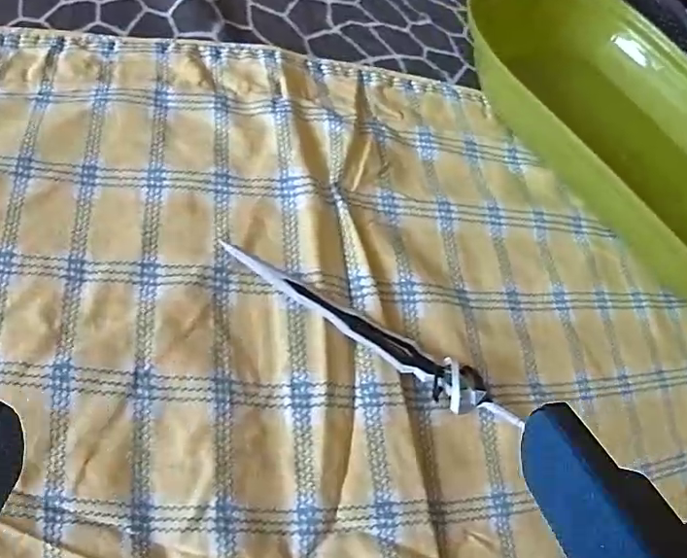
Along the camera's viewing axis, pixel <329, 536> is 19.7 cm out.
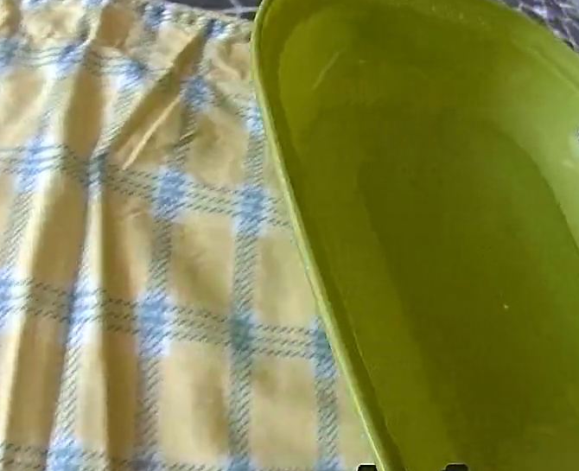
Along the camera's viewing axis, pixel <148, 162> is 18.2 cm out.
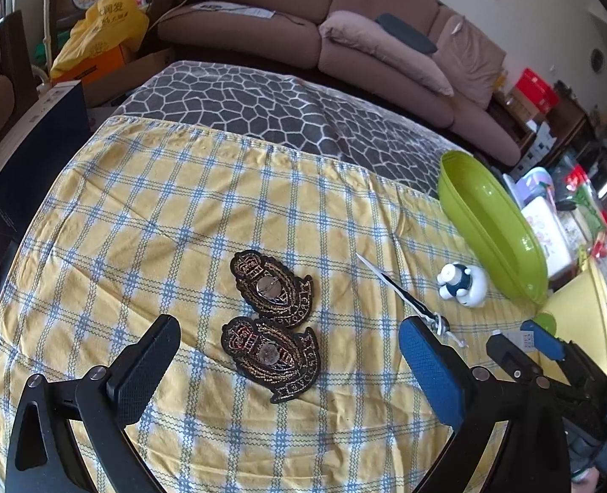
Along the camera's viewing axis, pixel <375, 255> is 24.3 cm out.
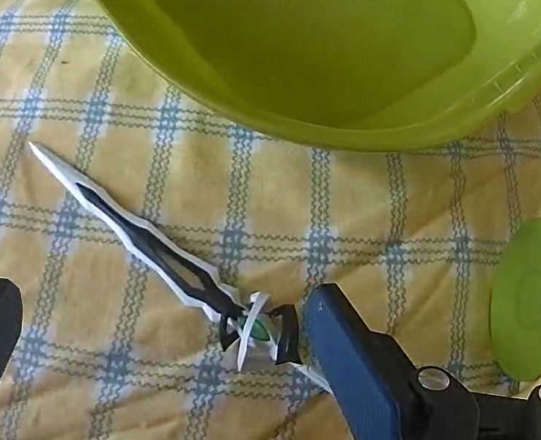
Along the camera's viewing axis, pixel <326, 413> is 13.5 cm out.
